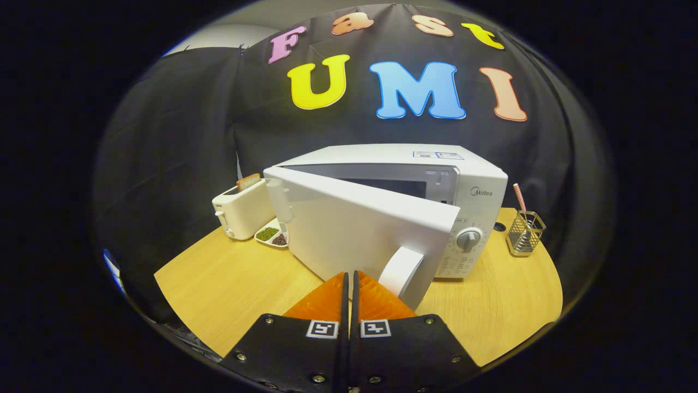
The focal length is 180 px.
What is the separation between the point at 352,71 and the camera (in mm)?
520

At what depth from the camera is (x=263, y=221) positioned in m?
0.57

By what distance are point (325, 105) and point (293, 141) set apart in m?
0.24

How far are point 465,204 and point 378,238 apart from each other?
0.14m

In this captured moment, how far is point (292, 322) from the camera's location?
0.07 m

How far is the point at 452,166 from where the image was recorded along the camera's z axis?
0.636ft

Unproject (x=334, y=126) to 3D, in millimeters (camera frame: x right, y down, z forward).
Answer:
(-80, -356, 654)

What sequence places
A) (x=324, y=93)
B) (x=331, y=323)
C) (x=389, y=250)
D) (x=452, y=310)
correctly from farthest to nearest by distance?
(x=324, y=93)
(x=452, y=310)
(x=389, y=250)
(x=331, y=323)

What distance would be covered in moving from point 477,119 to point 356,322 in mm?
721

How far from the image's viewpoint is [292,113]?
677 mm

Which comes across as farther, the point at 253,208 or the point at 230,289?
the point at 253,208

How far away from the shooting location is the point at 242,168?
2.981 ft

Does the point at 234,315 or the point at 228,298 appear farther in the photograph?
the point at 228,298

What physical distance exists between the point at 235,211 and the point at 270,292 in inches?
11.54

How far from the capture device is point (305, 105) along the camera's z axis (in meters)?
0.64

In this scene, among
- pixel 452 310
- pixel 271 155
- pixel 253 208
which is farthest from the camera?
pixel 271 155

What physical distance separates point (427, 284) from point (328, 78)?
82.0cm

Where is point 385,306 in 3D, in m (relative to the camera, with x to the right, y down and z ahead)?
(0.019, 0.072, 0.091)

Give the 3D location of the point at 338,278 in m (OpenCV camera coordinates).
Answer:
(-0.012, 0.068, 0.131)

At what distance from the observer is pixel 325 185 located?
0.590 feet

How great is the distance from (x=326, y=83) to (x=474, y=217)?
753mm

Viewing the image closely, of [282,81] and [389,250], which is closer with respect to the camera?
[389,250]

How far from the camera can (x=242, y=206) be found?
1.542 feet
